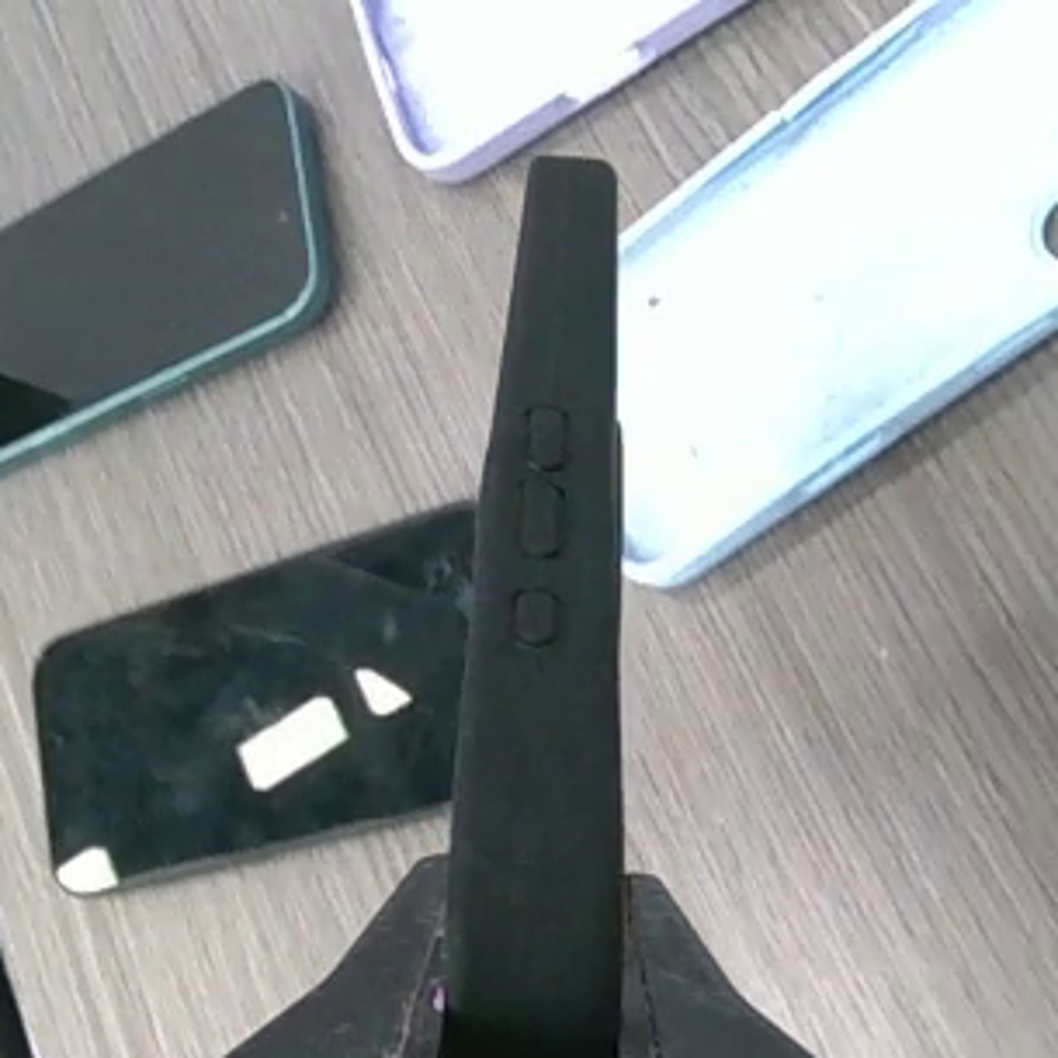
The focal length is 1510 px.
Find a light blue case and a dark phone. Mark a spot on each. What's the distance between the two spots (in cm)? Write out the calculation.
Light blue case: pixel (837, 272), depth ≈ 32.0 cm
Dark phone: pixel (248, 705), depth ≈ 37.3 cm
Difference across the image ≈ 16.5 cm
Depth difference = 37.3 - 32.0 = 5.3 cm
Distance = √(difference across the image² + depth difference²) = √(16.5² + 5.3²) = 17.3 cm
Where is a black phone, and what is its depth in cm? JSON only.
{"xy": [154, 279], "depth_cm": 40.4}
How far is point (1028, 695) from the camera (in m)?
0.30
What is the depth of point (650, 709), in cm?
33.2
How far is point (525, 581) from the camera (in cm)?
12.8
